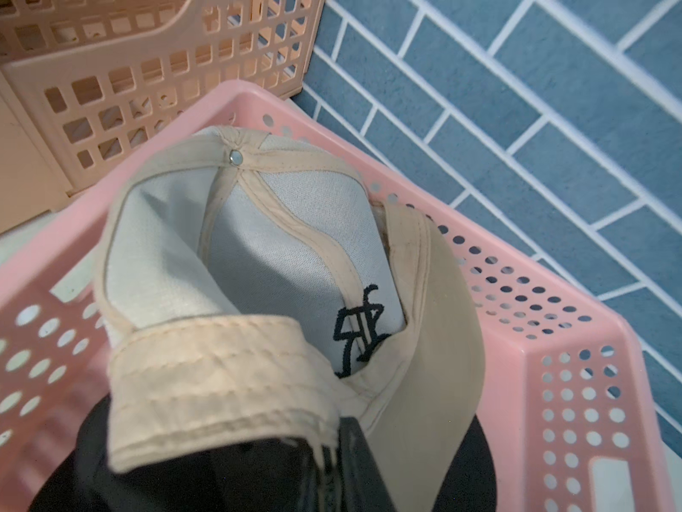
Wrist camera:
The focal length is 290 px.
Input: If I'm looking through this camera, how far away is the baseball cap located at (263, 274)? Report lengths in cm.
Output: 15.1
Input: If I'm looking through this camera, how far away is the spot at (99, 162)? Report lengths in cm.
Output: 19.8
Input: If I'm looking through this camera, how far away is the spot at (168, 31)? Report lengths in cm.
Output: 18.9
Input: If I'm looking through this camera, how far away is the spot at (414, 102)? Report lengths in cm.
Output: 29.9
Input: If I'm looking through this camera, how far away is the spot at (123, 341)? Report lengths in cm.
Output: 7.7
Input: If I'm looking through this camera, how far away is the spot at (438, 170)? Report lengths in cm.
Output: 32.1
